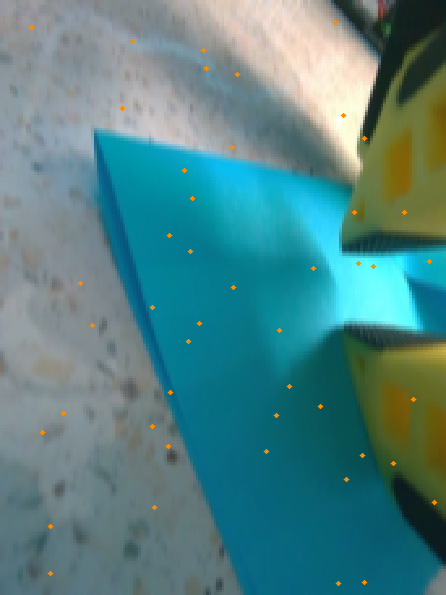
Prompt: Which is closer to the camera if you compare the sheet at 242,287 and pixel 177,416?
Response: Pixel 177,416 is nearer the lens.

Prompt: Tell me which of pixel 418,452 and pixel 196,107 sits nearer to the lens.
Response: Looks like pixel 418,452.

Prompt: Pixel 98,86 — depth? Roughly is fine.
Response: Its depth is about 10 cm.

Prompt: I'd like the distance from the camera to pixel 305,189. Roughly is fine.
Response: It's about 12 cm away.

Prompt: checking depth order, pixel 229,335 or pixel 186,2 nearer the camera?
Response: It looks like pixel 229,335 is nearer.

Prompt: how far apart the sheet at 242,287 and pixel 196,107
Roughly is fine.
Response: approx 7 cm

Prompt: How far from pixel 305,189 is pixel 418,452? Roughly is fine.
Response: About 8 cm, straight-line.

